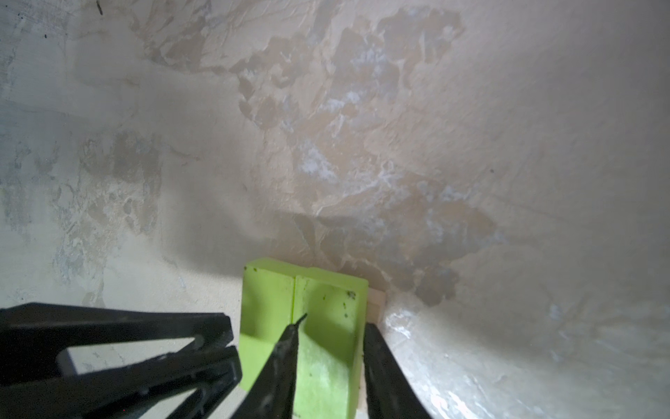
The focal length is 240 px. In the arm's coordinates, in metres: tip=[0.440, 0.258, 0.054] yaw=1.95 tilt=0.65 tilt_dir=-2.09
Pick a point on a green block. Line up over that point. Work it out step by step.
Green block: at (284, 290)
Spot straight below the gripper: (331, 337)
Offset right in the picture ≈ -0.023 m
Offset up in the picture ≈ 0.016 m
Picture right, in the arm's axes = (cos(yaw), sin(yaw)) = (cos(1.95), sin(1.95)) = (-0.370, 0.929)
Picture up, in the arm's axes = (-sin(yaw), cos(yaw)) = (-0.929, -0.370)
Move = offset right × picture right + offset up × picture up = -0.023 × (-0.370, 0.929) + 0.016 × (-0.929, -0.370) = (-0.006, -0.027) m
New position = tip + move = (0.440, 0.258) + (-0.006, -0.027) = (0.434, 0.231) m
Length of the move = √((-0.006)² + (-0.027)²) = 0.028 m
Lined up to begin with (within 0.02 m)? 0.028 ≥ 0.02, so no
